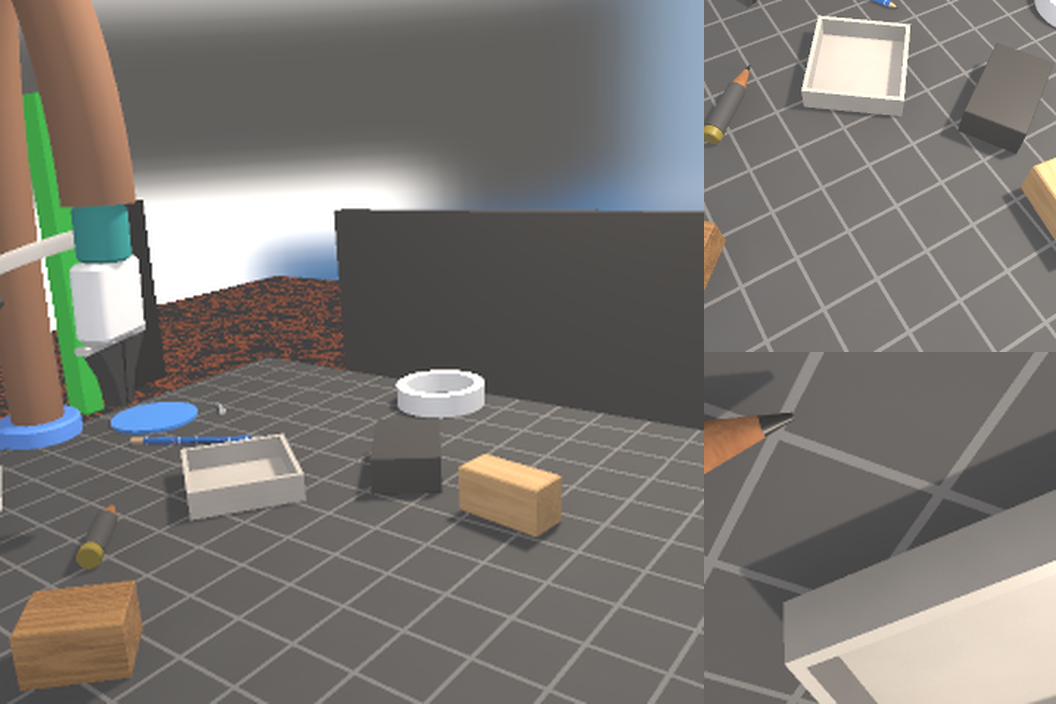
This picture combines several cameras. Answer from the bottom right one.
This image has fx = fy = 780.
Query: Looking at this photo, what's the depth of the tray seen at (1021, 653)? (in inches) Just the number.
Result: 10.2
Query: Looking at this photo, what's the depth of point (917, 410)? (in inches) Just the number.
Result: 7.9
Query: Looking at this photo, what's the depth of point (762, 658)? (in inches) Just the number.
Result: 10.0
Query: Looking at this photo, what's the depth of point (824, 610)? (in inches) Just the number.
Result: 9.0
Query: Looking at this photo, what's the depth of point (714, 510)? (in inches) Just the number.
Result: 8.4
